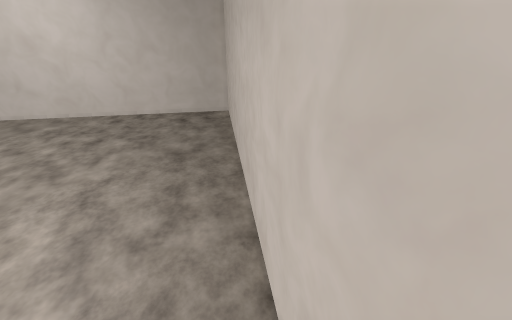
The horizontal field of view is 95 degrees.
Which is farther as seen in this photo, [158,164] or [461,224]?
[158,164]

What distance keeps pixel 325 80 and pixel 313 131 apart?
0.164 meters

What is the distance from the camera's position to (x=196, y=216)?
2.327m

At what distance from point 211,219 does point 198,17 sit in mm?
3652

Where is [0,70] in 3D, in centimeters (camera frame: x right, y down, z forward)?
(-436.5, -152.9, 405.5)

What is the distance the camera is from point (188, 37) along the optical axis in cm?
429.5

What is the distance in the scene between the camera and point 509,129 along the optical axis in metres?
0.248

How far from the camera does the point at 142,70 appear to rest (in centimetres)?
443.1

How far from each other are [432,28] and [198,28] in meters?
4.668

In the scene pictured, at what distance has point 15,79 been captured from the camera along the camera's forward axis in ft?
13.635

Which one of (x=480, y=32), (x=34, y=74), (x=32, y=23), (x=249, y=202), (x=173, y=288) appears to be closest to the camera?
(x=480, y=32)

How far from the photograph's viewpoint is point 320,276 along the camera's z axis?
78.3 centimetres

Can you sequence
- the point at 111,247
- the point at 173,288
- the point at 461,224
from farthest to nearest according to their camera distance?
the point at 111,247
the point at 173,288
the point at 461,224

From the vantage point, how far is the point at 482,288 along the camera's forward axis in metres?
0.287

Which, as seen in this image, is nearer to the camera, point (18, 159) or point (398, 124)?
point (398, 124)

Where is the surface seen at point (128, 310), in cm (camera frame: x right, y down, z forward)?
(-84.2, 99.4, 156.7)

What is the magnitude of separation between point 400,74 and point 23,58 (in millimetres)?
5766

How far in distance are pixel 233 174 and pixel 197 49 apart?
9.131 ft

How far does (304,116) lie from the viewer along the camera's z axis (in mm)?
813

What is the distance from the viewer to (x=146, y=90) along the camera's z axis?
4.616 meters

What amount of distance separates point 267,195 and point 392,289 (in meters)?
1.139

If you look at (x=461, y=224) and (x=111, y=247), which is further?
(x=111, y=247)

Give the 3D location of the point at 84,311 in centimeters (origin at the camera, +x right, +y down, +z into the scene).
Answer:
(-112.6, 99.5, 155.8)
